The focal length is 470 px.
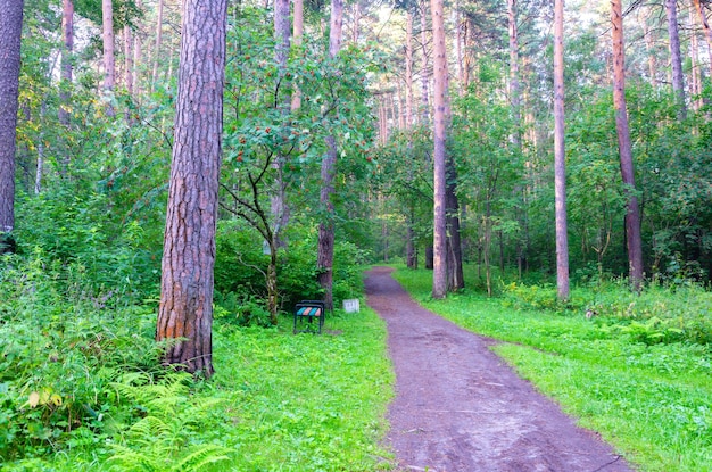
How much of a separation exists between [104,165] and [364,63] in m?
5.40

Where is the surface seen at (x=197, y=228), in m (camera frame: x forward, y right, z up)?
(5.49, -1.86, 0.09)

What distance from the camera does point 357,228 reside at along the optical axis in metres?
22.8

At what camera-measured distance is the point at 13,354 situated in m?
3.95

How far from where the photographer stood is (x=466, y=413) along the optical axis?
558cm

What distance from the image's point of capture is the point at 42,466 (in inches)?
122

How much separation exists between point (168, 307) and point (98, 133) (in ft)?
22.1

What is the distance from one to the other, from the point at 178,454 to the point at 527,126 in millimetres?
19648

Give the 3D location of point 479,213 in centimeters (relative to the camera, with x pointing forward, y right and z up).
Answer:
(2066, 544, 100)

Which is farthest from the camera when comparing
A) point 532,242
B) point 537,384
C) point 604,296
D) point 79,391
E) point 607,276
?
point 532,242

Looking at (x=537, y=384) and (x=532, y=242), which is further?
(x=532, y=242)

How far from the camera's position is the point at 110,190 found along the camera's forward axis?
30.9ft

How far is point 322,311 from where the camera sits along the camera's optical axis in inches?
400

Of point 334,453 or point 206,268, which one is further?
point 206,268

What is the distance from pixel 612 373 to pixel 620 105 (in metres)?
13.8

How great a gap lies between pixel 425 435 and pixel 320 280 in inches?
369

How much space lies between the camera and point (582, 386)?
628 cm

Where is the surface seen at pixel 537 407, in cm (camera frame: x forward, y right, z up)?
(577, 223, -211)

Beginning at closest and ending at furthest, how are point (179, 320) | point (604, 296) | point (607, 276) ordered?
point (179, 320), point (604, 296), point (607, 276)

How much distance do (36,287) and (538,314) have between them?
12943 millimetres

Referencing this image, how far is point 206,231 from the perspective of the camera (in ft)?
18.3

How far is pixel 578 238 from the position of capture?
79.3ft

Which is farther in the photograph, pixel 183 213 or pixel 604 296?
pixel 604 296
